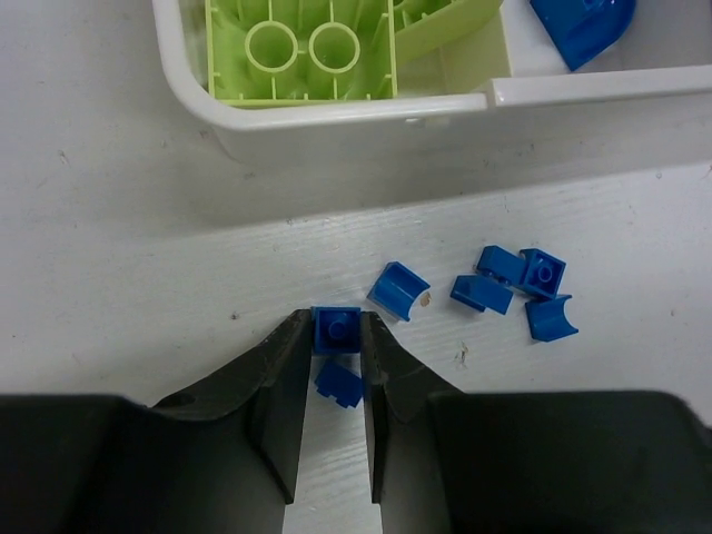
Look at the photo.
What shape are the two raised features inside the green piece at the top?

Round, hollow tubes

Can you tell how far the spot at pixel column 675, row 286 is from the camera? [centimetres] Round it. Reply in plain English.

Around 20 centimetres.

Which is nearer in depth, the spot at pixel column 199, row 61 or the spot at pixel column 621, row 307? Reply in plain English.

The spot at pixel column 199, row 61 is nearer the lens.

Find the depth of the spot at pixel column 297, row 373. [centimetres] Round it. Reply in plain English.

It's 11 centimetres away.

Check which of the tray at pixel column 334, row 117 and the spot at pixel column 195, row 330 is farther from the camera. Reply in plain English.

Looks like the spot at pixel column 195, row 330.

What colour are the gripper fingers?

The gripper fingers are black.

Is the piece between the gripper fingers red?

No, it's blue

